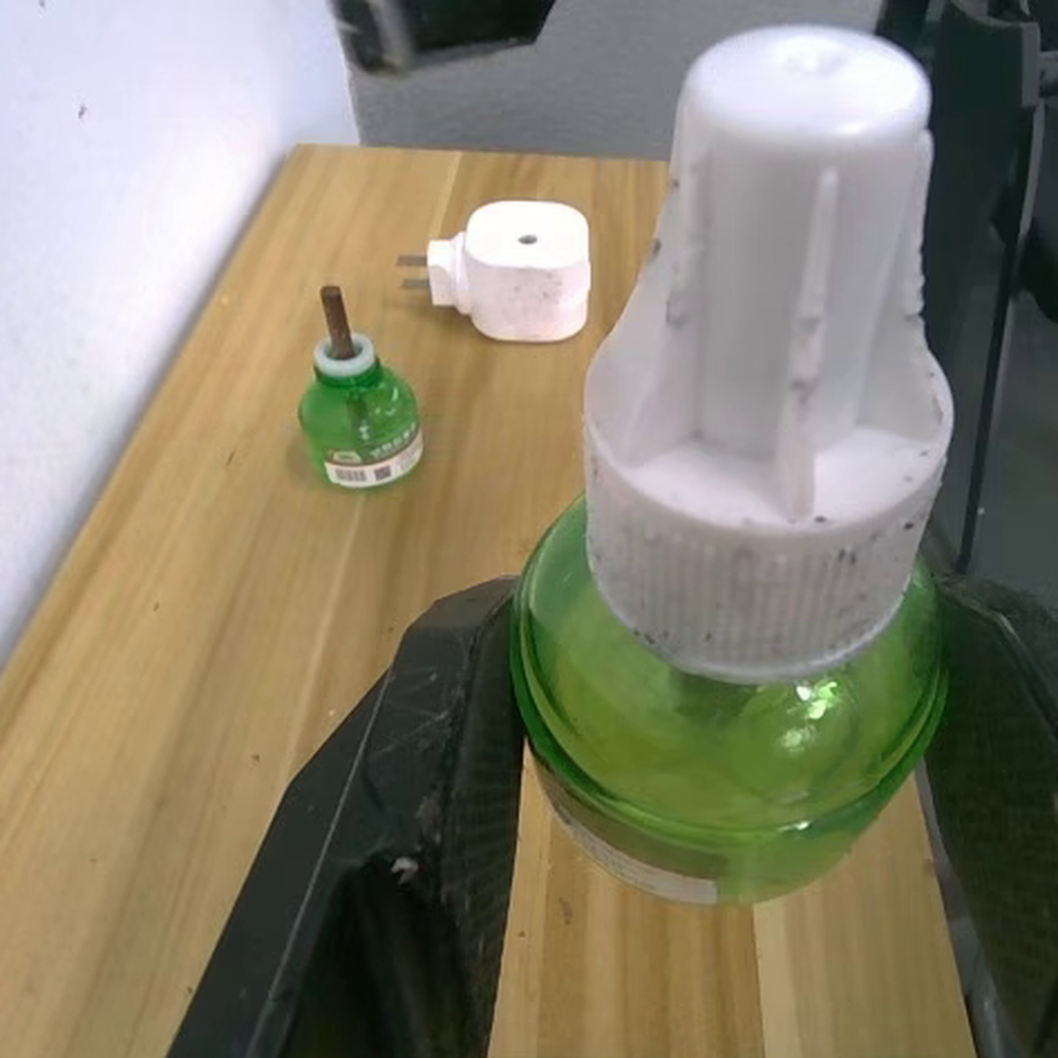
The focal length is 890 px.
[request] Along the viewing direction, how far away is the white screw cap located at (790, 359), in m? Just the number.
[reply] 0.057
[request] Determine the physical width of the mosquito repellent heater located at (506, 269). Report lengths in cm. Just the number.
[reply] 7.6
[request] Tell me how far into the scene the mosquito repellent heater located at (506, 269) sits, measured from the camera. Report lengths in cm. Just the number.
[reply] 38.5
